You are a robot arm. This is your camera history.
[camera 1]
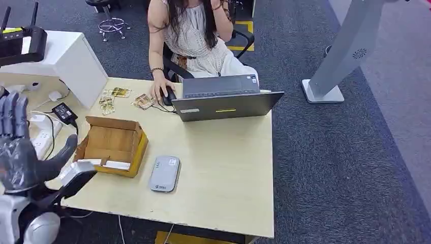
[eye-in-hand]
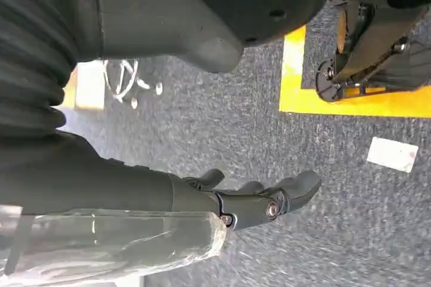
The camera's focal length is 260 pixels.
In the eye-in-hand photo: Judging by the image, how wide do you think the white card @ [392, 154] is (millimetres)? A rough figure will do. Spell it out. fifty-five millimetres
